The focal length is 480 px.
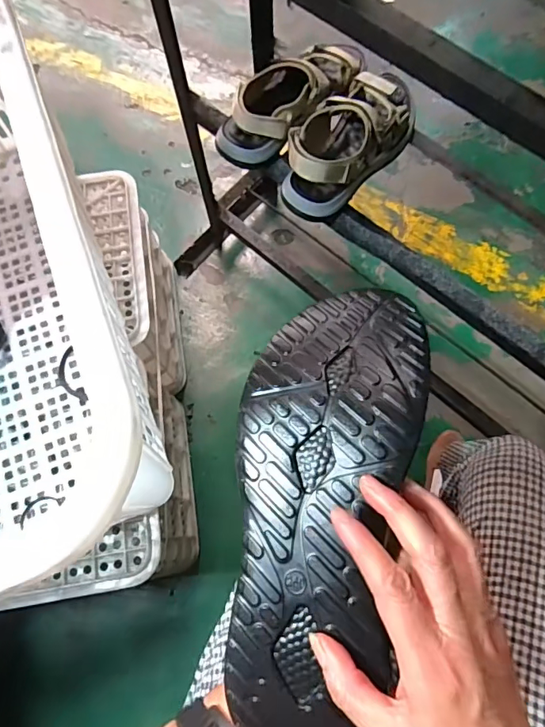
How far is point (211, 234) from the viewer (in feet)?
3.604

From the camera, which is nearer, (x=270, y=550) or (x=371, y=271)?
(x=270, y=550)

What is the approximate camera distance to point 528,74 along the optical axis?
4.419 ft

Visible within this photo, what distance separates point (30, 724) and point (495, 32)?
77.20 inches

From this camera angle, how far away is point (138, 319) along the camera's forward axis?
0.770 metres

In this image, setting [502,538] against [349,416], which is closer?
[349,416]

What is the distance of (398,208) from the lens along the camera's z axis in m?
1.166

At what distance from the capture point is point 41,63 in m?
1.294

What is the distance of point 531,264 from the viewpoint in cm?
113.0

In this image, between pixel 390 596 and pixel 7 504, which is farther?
pixel 7 504

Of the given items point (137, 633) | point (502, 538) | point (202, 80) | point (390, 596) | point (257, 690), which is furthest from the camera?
point (202, 80)

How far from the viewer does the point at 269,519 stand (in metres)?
0.288

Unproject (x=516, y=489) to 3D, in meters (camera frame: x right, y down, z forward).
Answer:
(0.251, 0.130, 0.493)

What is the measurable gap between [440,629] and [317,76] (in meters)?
0.659

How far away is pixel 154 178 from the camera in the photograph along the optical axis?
1.189 m

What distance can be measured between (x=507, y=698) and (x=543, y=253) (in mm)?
1137

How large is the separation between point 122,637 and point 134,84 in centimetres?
132.3

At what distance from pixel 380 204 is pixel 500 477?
0.831m

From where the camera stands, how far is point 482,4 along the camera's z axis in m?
1.414

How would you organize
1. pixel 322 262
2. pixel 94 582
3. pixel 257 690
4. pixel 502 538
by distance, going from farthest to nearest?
pixel 322 262, pixel 94 582, pixel 502 538, pixel 257 690

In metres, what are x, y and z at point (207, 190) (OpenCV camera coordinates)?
(-0.134, -0.354, 0.983)

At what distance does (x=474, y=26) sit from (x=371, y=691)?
167.8 cm

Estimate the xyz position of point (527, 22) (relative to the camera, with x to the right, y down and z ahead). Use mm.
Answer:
(719, -959, 1352)
